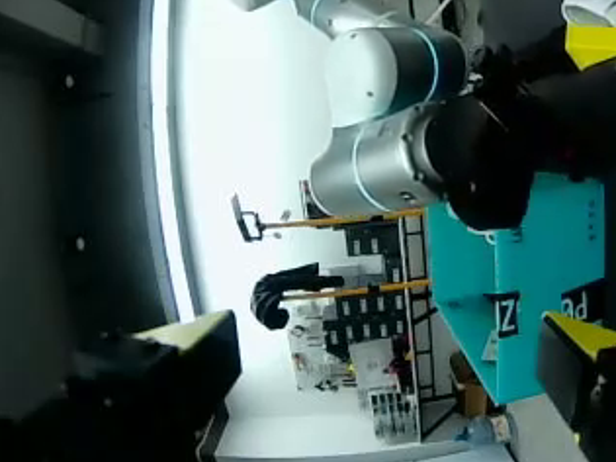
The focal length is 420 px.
real distance the point at <133, 314> to the point at <159, 145>: 1.5 meters
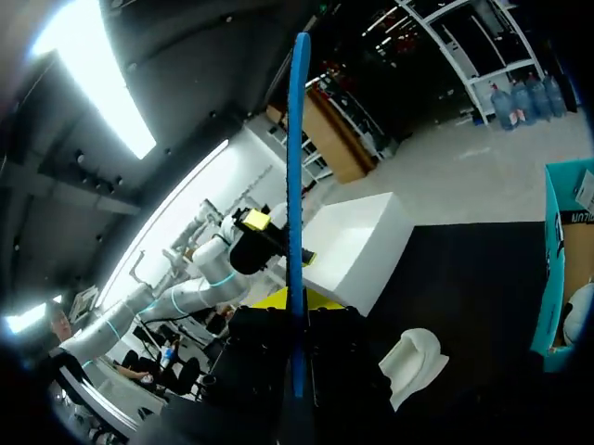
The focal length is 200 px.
real distance the shoe at <413, 366> to the insole at <297, 185>: 0.3 meters
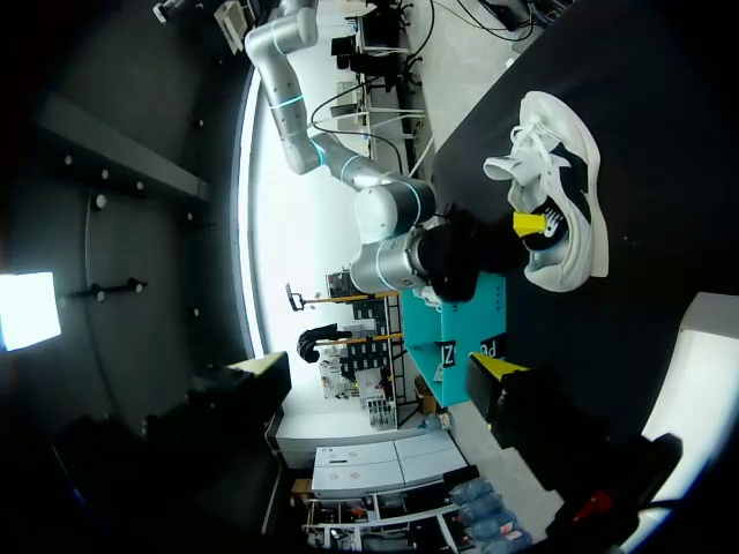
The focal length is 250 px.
real distance the shoe at <566, 196> to the shoebox at <462, 346>: 0.4 meters
